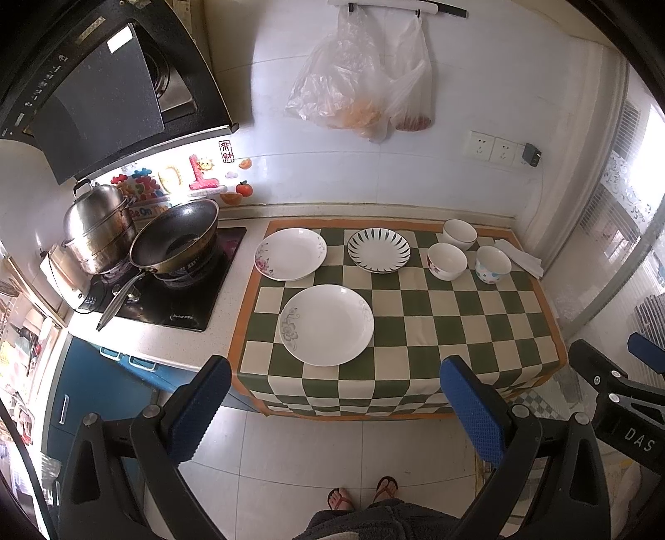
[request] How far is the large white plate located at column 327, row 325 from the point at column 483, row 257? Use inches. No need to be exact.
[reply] 20 in
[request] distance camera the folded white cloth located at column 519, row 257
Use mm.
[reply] 728 mm
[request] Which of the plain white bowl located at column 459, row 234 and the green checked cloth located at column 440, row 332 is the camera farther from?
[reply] the plain white bowl
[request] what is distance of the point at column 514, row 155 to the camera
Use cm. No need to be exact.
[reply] 63 cm
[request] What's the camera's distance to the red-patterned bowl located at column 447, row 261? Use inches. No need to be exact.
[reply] 27 in
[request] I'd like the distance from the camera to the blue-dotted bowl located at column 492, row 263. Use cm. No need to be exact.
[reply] 68 cm
